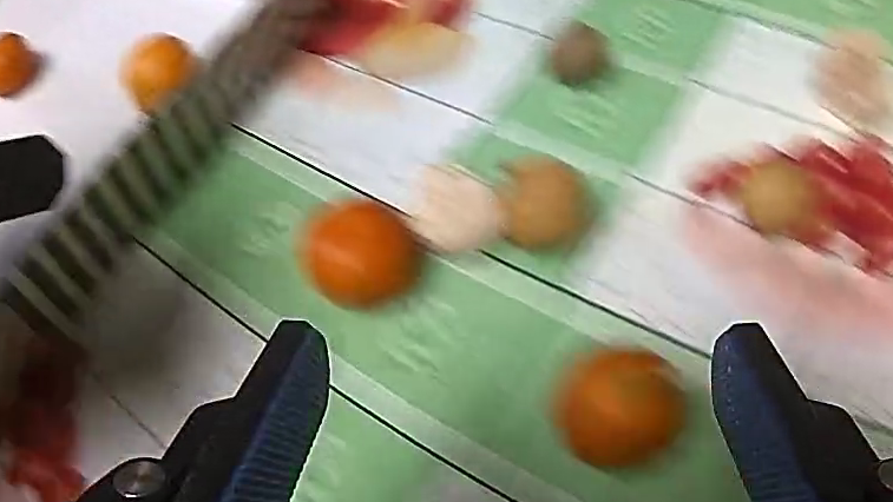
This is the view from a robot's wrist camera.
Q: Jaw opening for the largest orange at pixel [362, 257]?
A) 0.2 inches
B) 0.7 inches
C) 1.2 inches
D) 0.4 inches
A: C) 1.2 inches
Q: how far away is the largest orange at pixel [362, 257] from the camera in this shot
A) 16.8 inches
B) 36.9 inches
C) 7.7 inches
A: C) 7.7 inches
